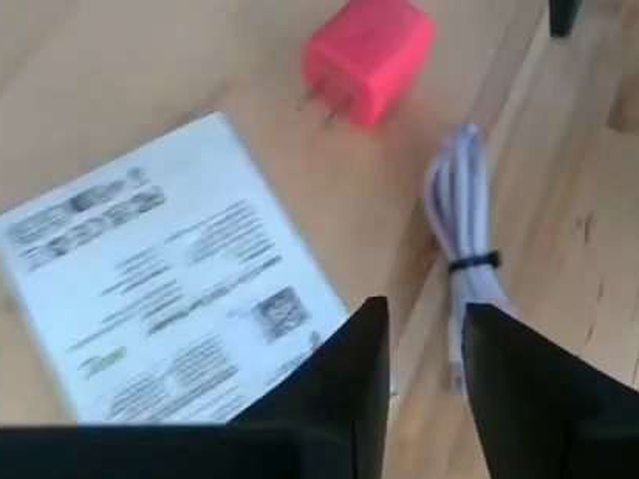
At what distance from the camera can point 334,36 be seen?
0.565 feet

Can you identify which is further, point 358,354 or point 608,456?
point 358,354

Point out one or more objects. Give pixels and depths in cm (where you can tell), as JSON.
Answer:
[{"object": "cable", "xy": [460, 229]}, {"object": "pink cube", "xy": [367, 51], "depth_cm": 17.1}, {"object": "printed packet", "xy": [166, 283], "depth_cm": 16.1}]

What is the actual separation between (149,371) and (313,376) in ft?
0.32

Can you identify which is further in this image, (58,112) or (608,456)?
(58,112)

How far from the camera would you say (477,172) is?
0.18 metres

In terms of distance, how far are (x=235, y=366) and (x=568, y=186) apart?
141 millimetres

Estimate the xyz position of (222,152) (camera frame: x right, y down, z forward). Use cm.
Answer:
(-3.2, -2.9, 17.4)

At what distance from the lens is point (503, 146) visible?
0.19 m

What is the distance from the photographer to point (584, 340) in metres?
0.17

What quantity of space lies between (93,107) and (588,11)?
0.21 metres

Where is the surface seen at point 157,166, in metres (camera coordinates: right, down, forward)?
(-0.052, -0.024, 0.173)

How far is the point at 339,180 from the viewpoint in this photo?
19.0 cm

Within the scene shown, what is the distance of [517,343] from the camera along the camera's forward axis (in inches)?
3.08

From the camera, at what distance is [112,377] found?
15.4 cm

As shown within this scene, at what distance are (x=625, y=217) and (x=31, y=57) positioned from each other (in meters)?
0.24

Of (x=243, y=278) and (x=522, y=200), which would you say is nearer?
(x=243, y=278)

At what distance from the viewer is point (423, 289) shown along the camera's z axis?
177 mm
